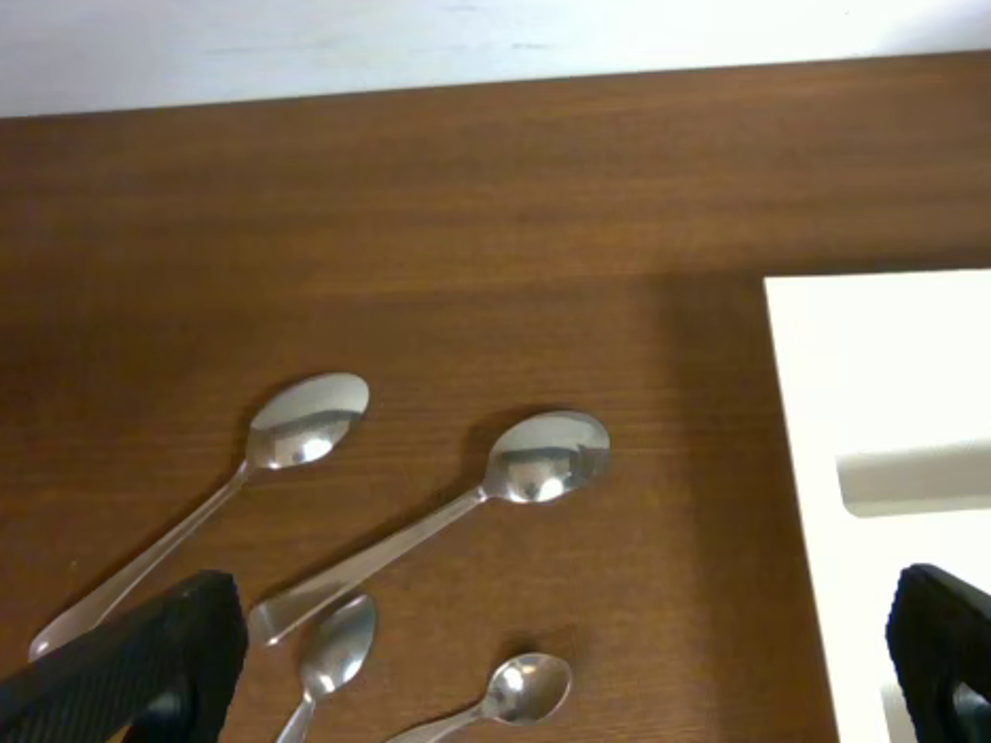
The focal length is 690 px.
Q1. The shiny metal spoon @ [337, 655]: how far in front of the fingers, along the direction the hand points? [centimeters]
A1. 14.4 cm

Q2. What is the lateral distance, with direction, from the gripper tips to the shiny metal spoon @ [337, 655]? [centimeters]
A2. Left by 10.3 cm

